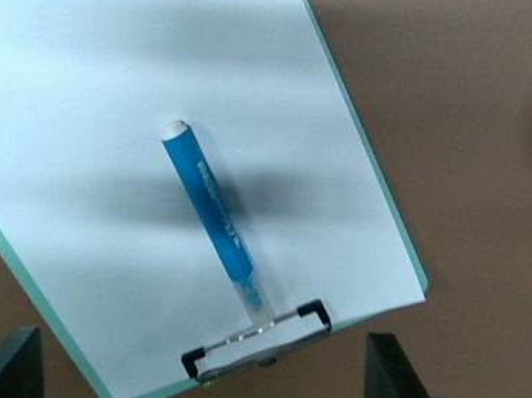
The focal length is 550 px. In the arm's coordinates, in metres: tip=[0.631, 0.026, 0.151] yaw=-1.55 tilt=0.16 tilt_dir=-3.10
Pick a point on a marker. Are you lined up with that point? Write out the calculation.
Marker: pixel (209, 216)
Where the gripper would land: (221, 177)
Gap right in the picture: about -0.007 m
Gap up in the picture: about -0.018 m
Picture right, in the arm's axes = (cos(yaw), sin(yaw)) = (cos(-1.55), sin(-1.55)) = (0.021, -1.000)
Picture up, in the arm's axes = (-sin(yaw), cos(yaw)) = (1.000, 0.021)
Move = gap right * picture right + gap up * picture up = -0.007 * (0.021, -1.000) + (-0.018) * (1.000, 0.021) = (-0.018, 0.007) m
Goal = tip + move = (0.631, 0.026) + (-0.018, 0.007) = (0.613, 0.033) m
Length of the move = sqrt((-0.018)^2 + 0.007^2) = 0.019 m
Lined up (within 0.02 m)? 0.019 < 0.02, so yes
